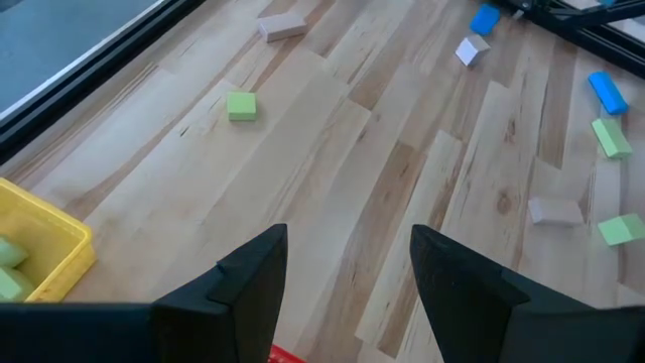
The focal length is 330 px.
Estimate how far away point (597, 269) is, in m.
0.390
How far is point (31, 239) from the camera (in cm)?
27.6
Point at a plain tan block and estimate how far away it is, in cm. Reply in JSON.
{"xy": [283, 25], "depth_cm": 44.7}
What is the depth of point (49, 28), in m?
1.422
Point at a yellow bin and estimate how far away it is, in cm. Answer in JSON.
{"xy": [38, 227], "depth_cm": 27.9}
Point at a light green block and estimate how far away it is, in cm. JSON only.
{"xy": [623, 228], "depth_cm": 39.2}
